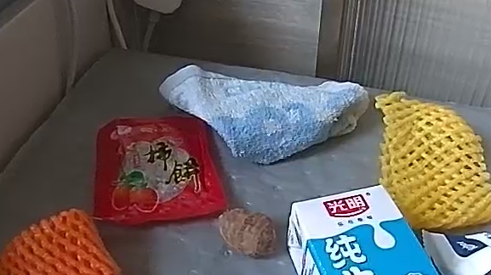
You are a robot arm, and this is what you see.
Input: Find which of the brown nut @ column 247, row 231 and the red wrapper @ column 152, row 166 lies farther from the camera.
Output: the red wrapper
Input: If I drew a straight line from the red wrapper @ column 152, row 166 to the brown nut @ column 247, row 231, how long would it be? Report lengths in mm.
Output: 102 mm
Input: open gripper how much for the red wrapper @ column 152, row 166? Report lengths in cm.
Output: 9.1 cm
